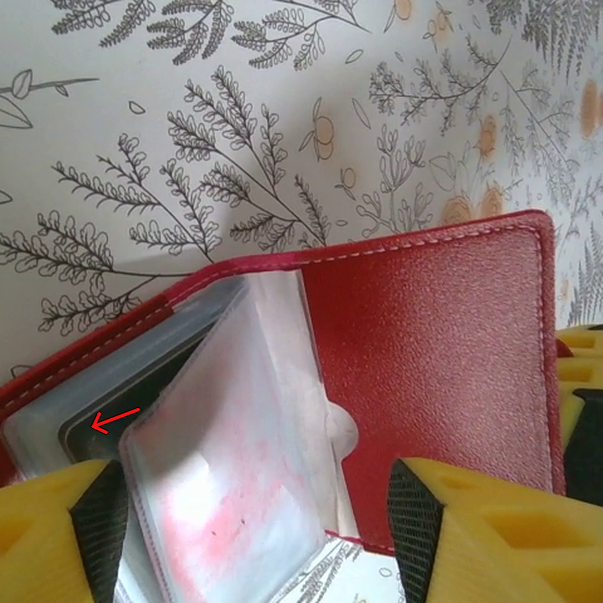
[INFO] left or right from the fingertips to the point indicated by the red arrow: left
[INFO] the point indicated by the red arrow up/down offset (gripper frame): up: 0.7 centimeters
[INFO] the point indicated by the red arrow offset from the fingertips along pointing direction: 0.7 centimeters
